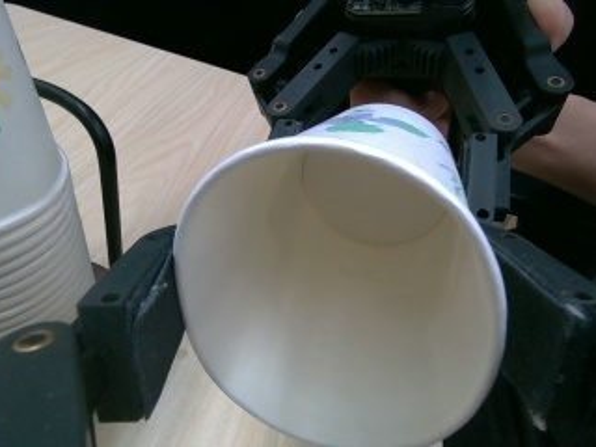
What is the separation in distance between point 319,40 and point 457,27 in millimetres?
52

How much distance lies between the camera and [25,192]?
124mm

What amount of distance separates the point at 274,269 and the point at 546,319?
0.213 ft

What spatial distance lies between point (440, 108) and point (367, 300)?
101 millimetres

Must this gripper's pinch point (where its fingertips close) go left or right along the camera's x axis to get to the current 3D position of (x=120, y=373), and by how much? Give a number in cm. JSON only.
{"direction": "left", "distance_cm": 3.7}

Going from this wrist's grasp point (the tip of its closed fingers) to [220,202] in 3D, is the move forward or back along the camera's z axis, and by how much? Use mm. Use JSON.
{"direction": "back", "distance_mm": 29}

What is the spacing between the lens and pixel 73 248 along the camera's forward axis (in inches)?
6.25

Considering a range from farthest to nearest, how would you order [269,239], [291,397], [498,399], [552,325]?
[498,399] > [269,239] > [291,397] > [552,325]

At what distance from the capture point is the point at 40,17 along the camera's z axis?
20.41 inches

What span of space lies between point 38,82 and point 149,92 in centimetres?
31.4

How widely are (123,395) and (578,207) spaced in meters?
0.397

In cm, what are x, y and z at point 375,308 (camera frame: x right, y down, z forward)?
(2.1, 2.3, 11.0)

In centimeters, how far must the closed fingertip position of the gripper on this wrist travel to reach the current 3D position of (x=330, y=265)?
1.5

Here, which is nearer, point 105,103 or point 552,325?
point 552,325

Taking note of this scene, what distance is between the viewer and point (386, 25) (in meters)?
0.151

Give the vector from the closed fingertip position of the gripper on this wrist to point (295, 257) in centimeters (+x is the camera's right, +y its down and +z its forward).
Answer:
(-0.7, 0.3, 0.8)

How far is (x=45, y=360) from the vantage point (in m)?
0.058

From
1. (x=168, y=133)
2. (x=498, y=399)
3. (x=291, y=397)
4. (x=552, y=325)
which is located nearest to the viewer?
(x=552, y=325)

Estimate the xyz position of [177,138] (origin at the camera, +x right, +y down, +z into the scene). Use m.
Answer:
(-0.115, -0.081, 0.382)

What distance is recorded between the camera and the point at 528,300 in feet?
0.230

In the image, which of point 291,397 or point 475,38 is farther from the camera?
point 475,38

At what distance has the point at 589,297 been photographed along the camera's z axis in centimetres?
6.4

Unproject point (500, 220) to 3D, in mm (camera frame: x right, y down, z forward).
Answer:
(57, -1, 116)

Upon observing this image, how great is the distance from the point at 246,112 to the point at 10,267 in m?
0.354

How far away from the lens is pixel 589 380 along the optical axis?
6.4 centimetres

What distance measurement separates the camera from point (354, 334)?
0.104 metres

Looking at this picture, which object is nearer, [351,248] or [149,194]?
[351,248]
